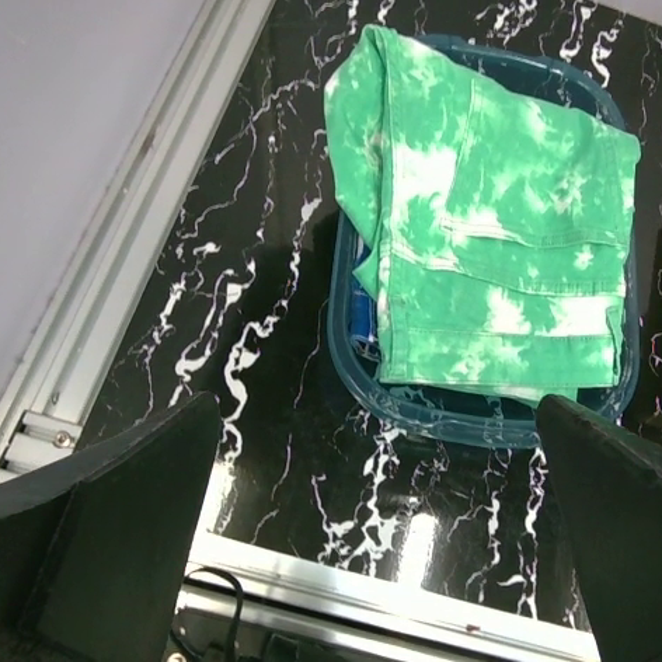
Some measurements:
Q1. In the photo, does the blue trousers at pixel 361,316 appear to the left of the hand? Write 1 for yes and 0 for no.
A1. 1

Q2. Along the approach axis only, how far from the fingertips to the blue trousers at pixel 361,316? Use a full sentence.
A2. The forward offset of the blue trousers at pixel 361,316 from the gripper's fingertips along the gripper's axis is 19.6 centimetres.

